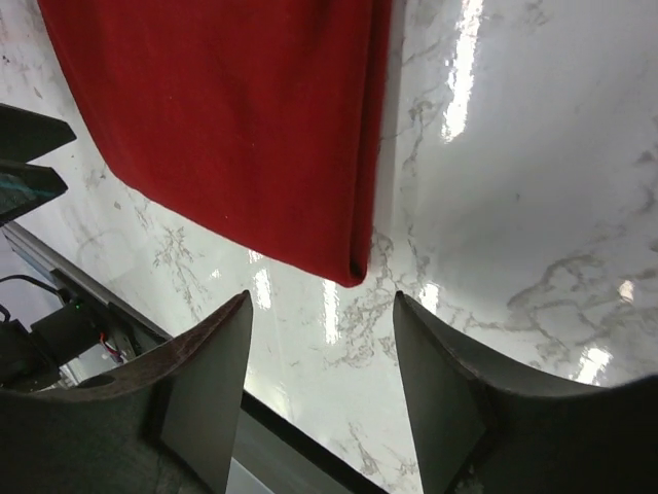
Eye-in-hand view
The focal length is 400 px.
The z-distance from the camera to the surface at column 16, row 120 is 23 cm.
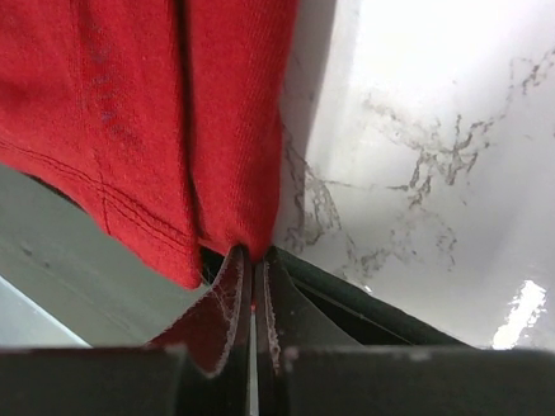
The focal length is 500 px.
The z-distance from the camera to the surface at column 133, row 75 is 12 cm.
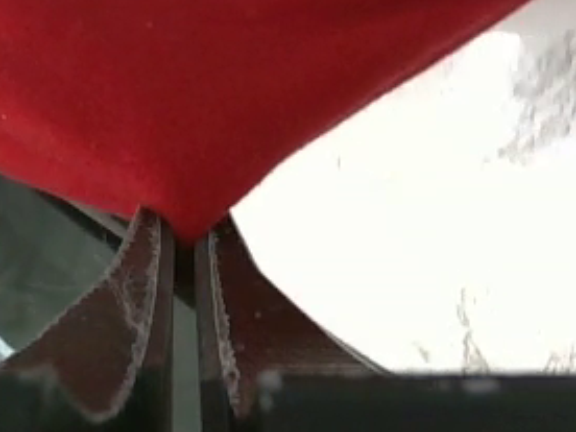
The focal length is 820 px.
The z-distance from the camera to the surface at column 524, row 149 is 30 cm.
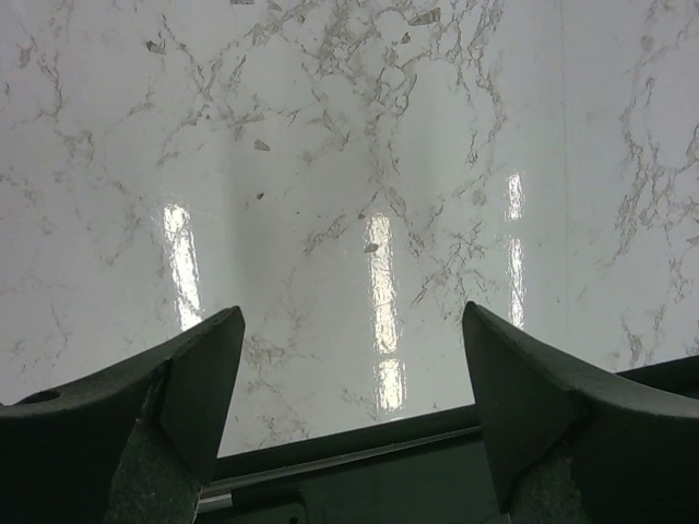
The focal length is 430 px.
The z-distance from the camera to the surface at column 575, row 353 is 37 cm.
